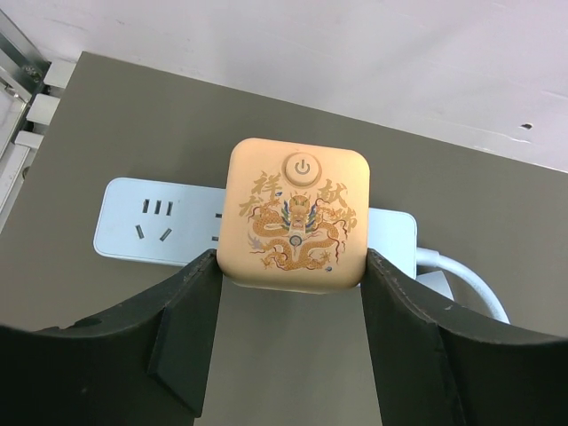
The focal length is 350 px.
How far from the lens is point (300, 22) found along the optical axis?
0.583 feet

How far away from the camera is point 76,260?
0.208 meters

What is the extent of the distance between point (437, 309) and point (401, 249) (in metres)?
0.116

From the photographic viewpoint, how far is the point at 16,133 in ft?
0.774

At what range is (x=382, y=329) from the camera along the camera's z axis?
0.363 feet

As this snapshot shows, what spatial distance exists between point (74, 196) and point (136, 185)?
5.8 centimetres

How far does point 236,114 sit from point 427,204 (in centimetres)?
14.3

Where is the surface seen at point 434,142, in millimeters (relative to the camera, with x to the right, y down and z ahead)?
(103, -50, 244)

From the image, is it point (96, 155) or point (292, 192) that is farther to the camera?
point (96, 155)

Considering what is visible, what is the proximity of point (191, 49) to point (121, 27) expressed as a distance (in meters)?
0.044

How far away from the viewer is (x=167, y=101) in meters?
0.238

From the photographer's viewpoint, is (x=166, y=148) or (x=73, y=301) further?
(x=166, y=148)

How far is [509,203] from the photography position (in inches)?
9.30

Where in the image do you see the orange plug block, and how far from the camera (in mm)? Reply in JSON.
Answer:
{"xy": [297, 216], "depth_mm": 135}

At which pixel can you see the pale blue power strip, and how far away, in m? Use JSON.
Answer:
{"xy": [143, 222], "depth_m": 0.188}

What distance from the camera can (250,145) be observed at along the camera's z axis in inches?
5.63

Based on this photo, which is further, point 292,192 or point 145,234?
point 145,234

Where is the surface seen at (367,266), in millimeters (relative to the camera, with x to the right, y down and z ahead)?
(30, 20, 131)

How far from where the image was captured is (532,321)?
0.218 m
